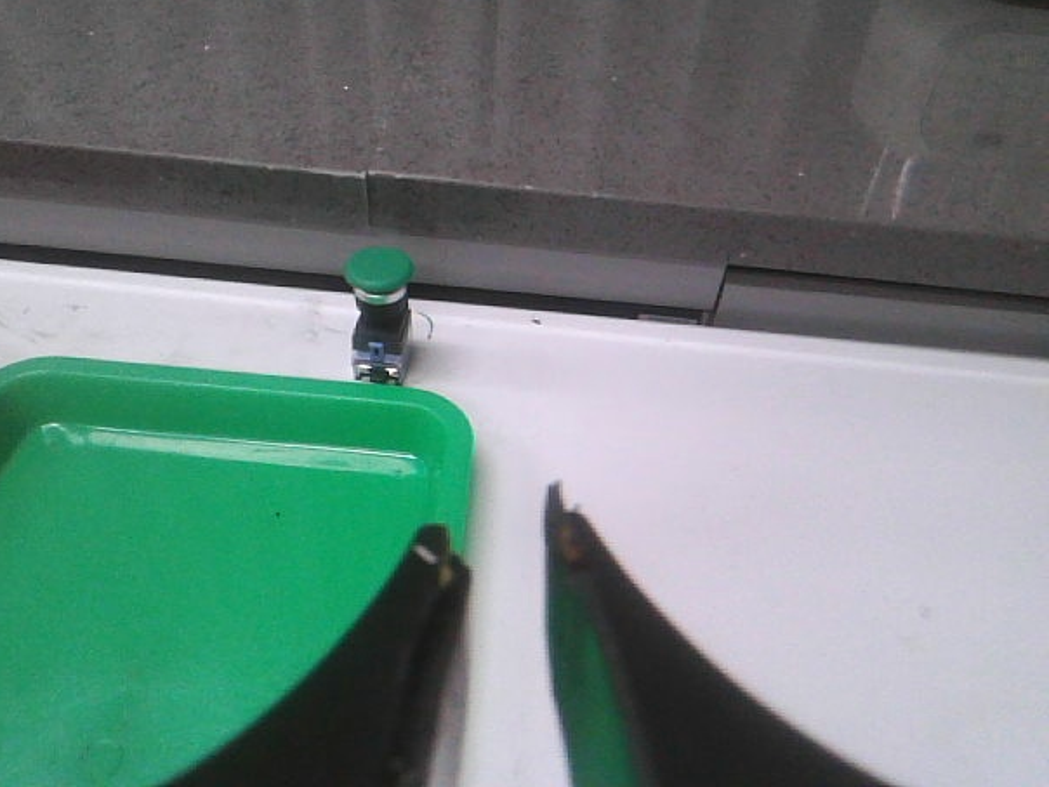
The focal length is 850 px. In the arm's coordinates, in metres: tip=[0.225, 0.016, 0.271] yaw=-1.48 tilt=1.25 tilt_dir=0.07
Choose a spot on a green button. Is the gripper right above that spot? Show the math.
Green button: at (379, 270)
Going straight down, the gripper lands: below the picture
Gap right in the picture ≈ -0.060 m
Gap up in the picture ≈ 0.322 m
Picture right, in the arm's axes = (cos(yaw), sin(yaw)) = (cos(-1.48), sin(-1.48)) = (0.091, -0.996)
Picture up, in the arm's axes = (-sin(yaw), cos(yaw)) = (0.996, 0.091)
Move = gap right × picture right + gap up × picture up = -0.060 × (0.091, -0.996) + 0.322 × (0.996, 0.091) = (0.315, 0.089) m
New position = tip + move = (0.225, 0.016) + (0.315, 0.089) = (0.540, 0.105) m
Distance to move = √(0.315² + 0.089²) = 0.327 m
Lined up (within 0.02 m)? 0.327 ≥ 0.02, so no
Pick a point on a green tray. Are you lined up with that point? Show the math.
Green tray: at (164, 535)
Going straight down, the gripper lands: below the picture
Gap right in the picture ≈ -0.157 m
Gap up in the picture ≈ 0.197 m
Picture right, in the arm's axes = (cos(yaw), sin(yaw)) = (cos(-1.48), sin(-1.48)) = (0.091, -0.996)
Picture up, in the arm's axes = (-sin(yaw), cos(yaw)) = (0.996, 0.091)
Move = gap right × picture right + gap up × picture up = -0.157 × (0.091, -0.996) + 0.197 × (0.996, 0.091) = (0.182, 0.174) m
New position = tip + move = (0.225, 0.016) + (0.182, 0.174) = (0.407, 0.190) m
Distance to move = √(0.182² + 0.174²) = 0.252 m
Lined up (within 0.02 m)? 0.252 ≥ 0.02, so no
